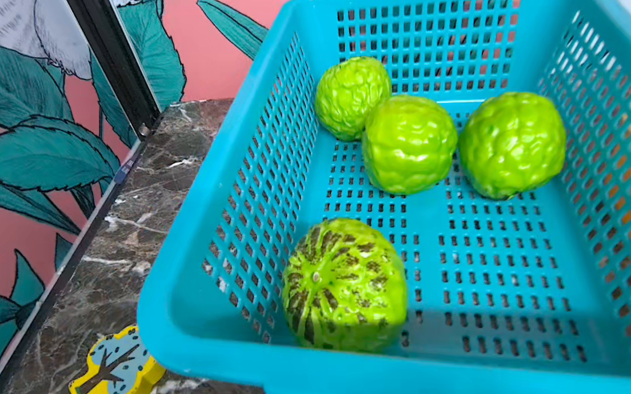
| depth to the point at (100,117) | 0.456 metres |
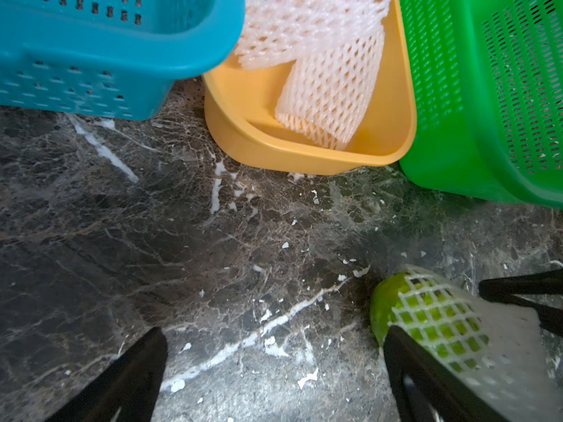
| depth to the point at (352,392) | 0.196 metres |
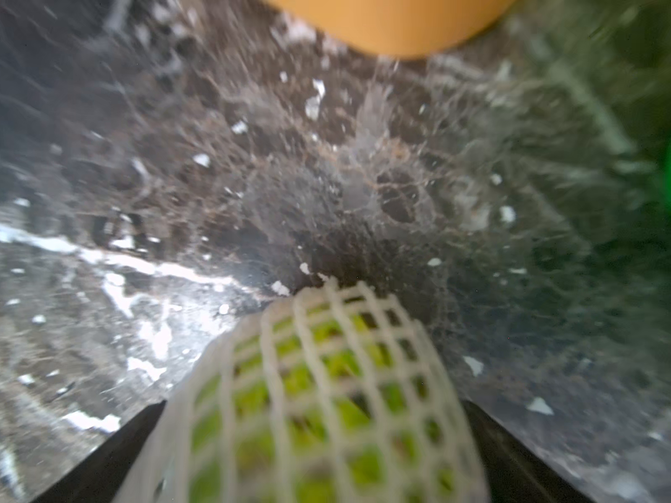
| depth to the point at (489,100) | 0.105 metres |
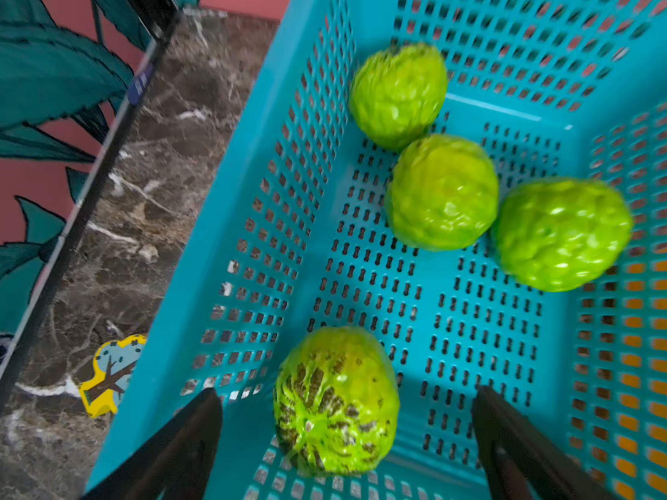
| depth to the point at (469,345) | 0.201 metres |
